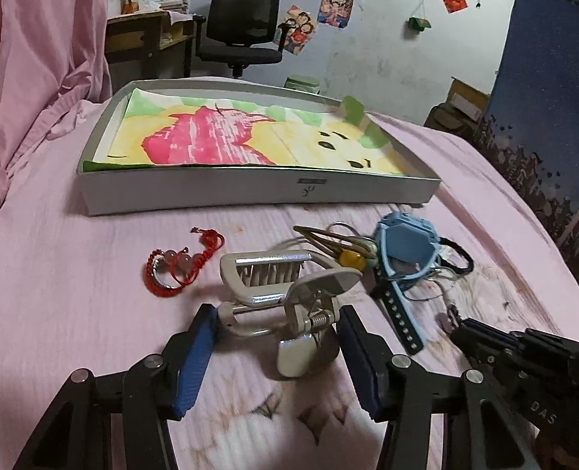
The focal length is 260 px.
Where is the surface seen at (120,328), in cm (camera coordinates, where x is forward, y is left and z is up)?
(9.6, 7.6, -4.2)

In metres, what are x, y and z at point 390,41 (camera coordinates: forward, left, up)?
(1.696, -0.881, 1.662)

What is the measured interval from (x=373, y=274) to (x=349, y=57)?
2248mm

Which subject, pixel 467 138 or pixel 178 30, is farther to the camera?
pixel 467 138

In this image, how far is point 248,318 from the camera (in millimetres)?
102

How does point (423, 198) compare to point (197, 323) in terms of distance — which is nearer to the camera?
point (197, 323)

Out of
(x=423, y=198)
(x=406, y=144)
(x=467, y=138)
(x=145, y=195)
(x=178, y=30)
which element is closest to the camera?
(x=145, y=195)

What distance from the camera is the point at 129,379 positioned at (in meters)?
0.059

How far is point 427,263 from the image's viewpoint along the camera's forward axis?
0.593ft

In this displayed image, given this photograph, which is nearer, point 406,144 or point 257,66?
point 406,144

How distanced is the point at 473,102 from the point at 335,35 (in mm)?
1171

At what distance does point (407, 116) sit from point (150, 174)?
274.2 cm

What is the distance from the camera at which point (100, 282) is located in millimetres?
112

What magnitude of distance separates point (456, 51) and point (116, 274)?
3012 millimetres

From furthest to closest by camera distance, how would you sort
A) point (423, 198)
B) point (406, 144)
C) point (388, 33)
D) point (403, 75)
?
point (403, 75) > point (388, 33) > point (406, 144) > point (423, 198)

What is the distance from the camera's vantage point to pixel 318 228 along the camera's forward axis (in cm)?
20.2

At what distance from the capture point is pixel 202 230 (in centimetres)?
16.2

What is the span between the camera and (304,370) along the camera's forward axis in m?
0.099

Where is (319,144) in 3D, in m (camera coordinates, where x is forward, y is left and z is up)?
(0.309, -0.037, 0.110)

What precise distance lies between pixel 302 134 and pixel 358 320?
0.272 meters

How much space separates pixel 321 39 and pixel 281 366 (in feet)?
7.368

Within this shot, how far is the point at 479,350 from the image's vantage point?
0.131m

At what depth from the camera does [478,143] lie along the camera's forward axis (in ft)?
3.676
